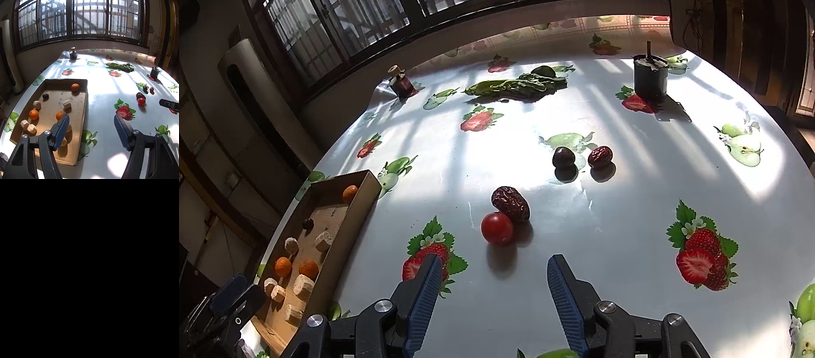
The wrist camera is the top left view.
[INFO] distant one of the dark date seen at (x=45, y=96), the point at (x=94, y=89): the point at (x=94, y=89)
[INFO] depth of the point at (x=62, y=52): 129.1cm
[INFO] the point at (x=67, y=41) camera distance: 117.7cm
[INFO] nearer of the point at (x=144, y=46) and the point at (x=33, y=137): the point at (x=33, y=137)
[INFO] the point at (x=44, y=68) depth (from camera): 118.6cm
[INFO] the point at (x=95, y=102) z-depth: 29.2cm
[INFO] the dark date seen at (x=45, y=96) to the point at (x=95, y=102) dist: 19.4cm
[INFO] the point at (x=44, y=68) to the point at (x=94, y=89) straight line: 115.9cm
